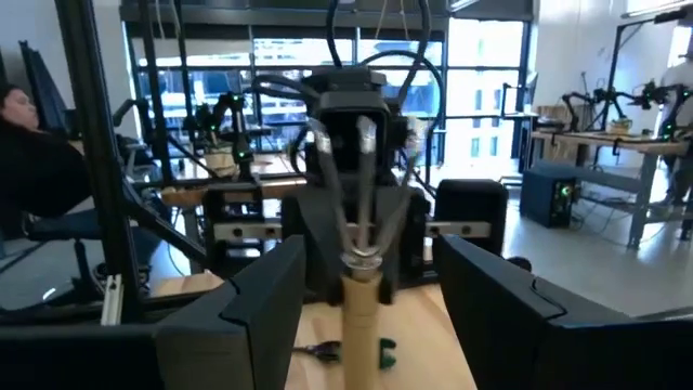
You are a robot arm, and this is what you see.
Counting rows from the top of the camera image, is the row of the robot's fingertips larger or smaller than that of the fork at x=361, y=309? smaller
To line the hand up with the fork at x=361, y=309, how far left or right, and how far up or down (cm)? 0.4 centimeters left / 3.8 centimeters down
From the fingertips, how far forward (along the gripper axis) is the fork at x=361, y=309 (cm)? 2.0 centimeters
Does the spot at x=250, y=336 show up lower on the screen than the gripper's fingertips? yes
